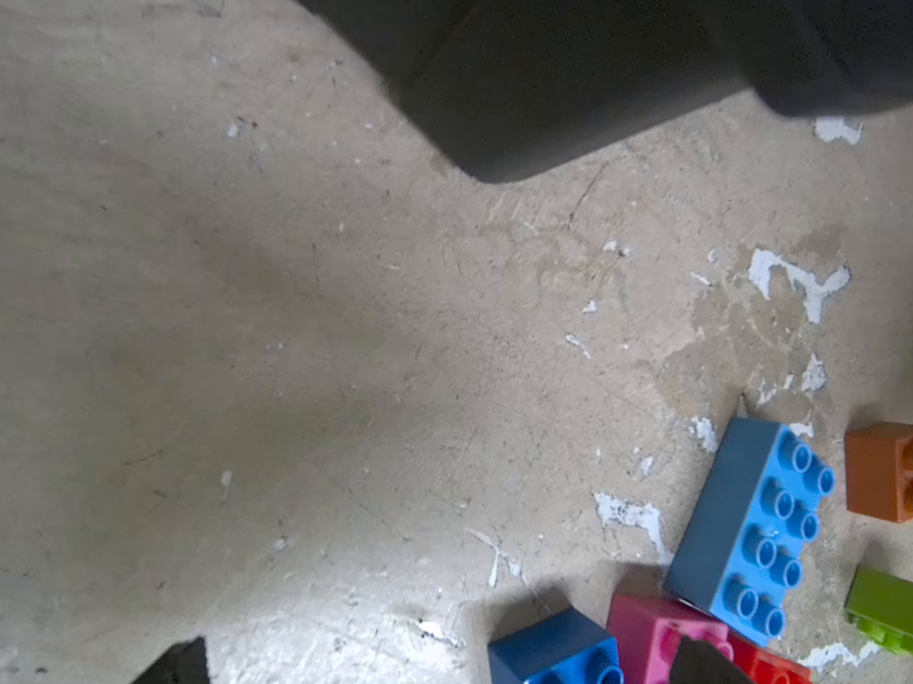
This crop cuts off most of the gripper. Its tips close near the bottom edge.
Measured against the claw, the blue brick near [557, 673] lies right.
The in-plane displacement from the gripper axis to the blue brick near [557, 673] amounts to 29 mm right and 45 mm down.
